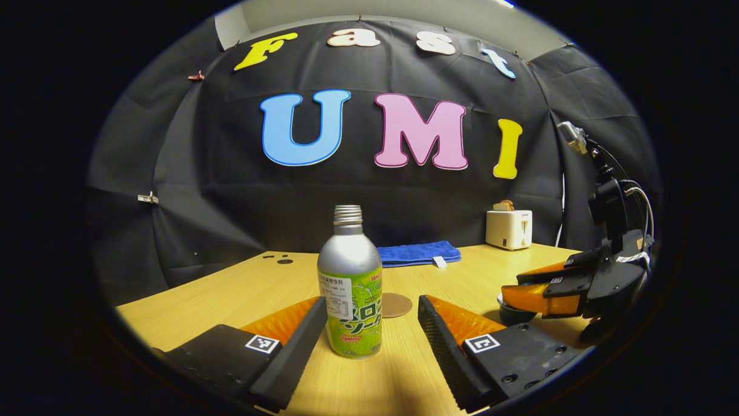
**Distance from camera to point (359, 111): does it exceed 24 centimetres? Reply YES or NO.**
YES

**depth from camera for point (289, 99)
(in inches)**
22.2 inches

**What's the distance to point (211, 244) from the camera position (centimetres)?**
60.6 centimetres

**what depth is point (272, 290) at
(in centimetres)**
34.7 centimetres

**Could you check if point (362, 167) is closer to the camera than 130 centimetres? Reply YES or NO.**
YES

